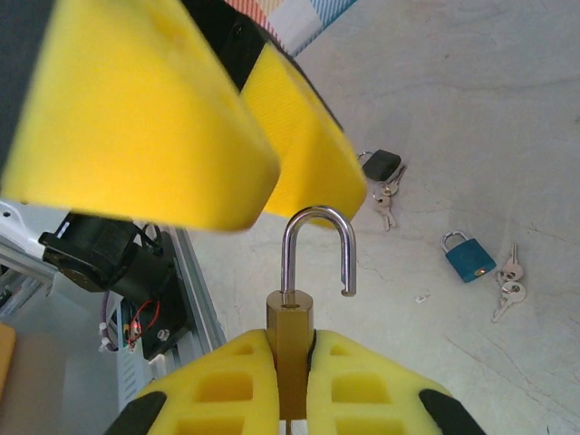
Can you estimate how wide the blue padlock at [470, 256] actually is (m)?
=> 0.024 m
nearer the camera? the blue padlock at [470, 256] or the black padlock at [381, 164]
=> the blue padlock
